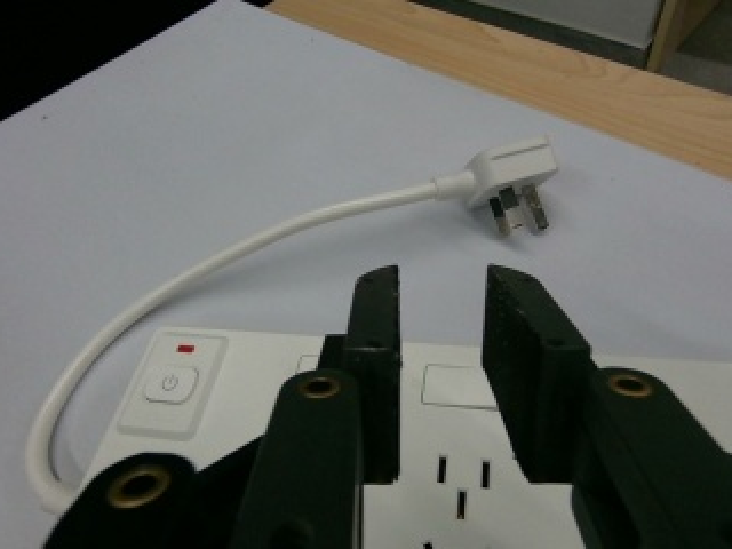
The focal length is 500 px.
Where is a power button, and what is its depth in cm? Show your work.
Pixel: (172, 383)
Endpoints: (171, 367), (171, 403)
Apparent size = 403 - 367 = 36 px
Physical size ≈ 1.3 cm
Distance = focal length · physical size / apparent size = 500 · 1.3 / 36 = 18.1 cm
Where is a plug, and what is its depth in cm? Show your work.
Pixel: (508, 168)
Endpoints: (512, 145), (512, 229)
Apparent size = 229 - 145 = 84 px
Physical size ≈ 3.7 cm
Distance = focal length · physical size / apparent size = 500 · 3.7 / 84 = 22.0 cm
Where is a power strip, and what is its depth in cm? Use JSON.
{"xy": [463, 502], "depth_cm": 14.0}
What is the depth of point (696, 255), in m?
0.209
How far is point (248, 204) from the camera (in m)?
0.261
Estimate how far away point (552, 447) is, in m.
0.078
